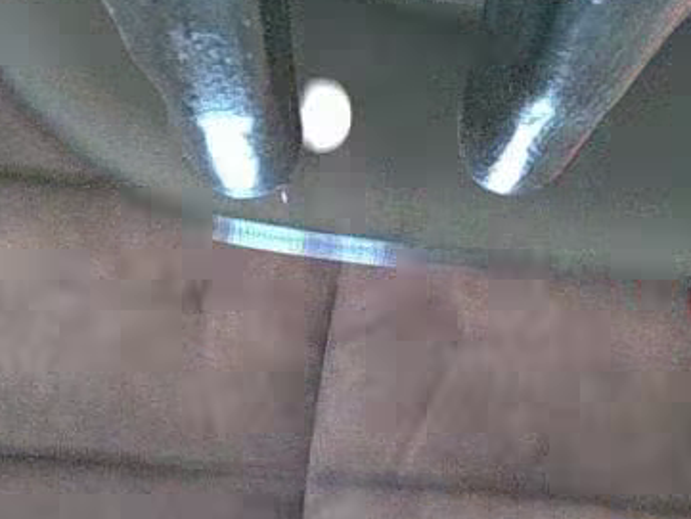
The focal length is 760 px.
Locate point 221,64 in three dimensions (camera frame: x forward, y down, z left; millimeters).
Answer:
(67, -17, 11)

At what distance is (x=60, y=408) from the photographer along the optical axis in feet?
2.660

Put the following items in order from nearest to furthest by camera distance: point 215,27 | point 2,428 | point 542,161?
1. point 215,27
2. point 542,161
3. point 2,428

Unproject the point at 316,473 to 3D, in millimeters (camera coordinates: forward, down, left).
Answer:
(859, 237, 31)

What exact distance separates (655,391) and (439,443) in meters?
0.280

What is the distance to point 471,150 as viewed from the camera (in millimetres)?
99

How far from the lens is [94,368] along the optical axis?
814mm

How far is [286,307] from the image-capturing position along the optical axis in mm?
861

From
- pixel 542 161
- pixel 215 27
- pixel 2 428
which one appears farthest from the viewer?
pixel 2 428

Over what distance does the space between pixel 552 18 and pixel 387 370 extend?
81.4cm

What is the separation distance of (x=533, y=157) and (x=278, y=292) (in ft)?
2.566

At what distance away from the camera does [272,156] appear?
0.290 feet

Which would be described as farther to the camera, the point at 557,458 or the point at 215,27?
the point at 557,458

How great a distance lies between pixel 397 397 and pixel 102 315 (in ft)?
1.095

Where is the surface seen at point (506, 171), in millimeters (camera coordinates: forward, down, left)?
(93, -11, -20)

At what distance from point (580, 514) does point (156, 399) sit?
51.2cm

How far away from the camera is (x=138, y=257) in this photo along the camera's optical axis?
82.5 cm

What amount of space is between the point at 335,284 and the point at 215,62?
80.0cm

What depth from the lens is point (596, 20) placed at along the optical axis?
6.4cm

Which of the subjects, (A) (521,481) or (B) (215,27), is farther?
(A) (521,481)

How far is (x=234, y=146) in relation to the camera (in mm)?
82

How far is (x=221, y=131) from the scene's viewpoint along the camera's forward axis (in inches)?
3.07
